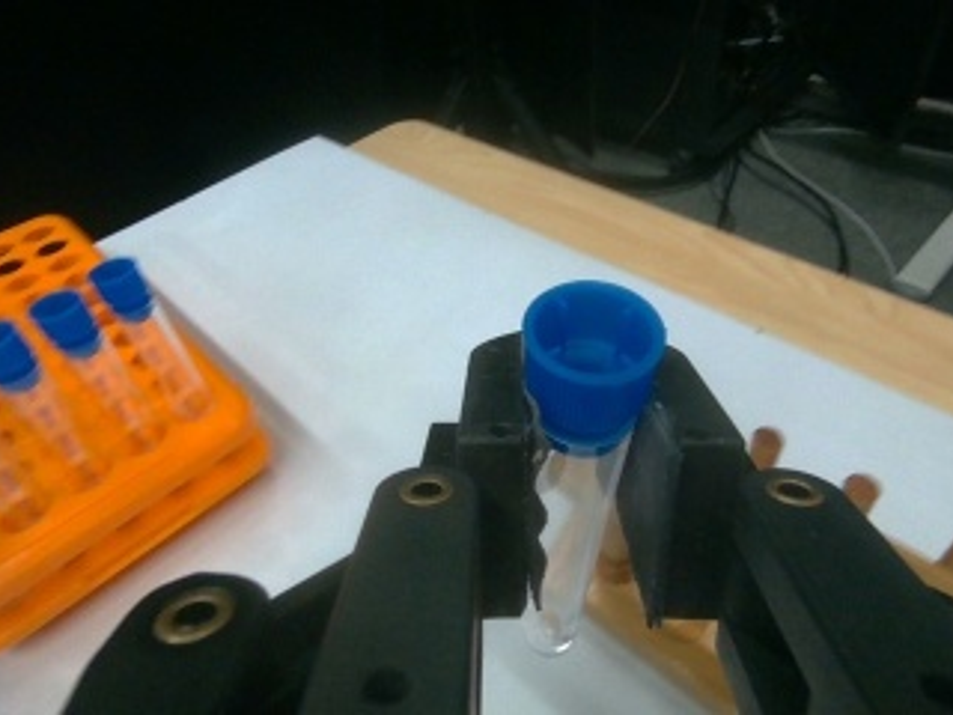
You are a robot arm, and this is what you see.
[request] If the robot grabbed at the view's centre and missed the blue-capped test tube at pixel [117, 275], on which side of the blue-capped test tube did that attempt land, left or right?
[reply] right
[request] After a 180-degree roll of the camera about its lens axis, is the blue-capped test tube pictured to the left or right of the blue cap at pixel [594, 335]?
[reply] right
[request] To make 'the blue cap at pixel [594, 335] is ___ the camera than the blue-capped test tube' true, which would you put in the blank, farther from or closer to?
[reply] closer to
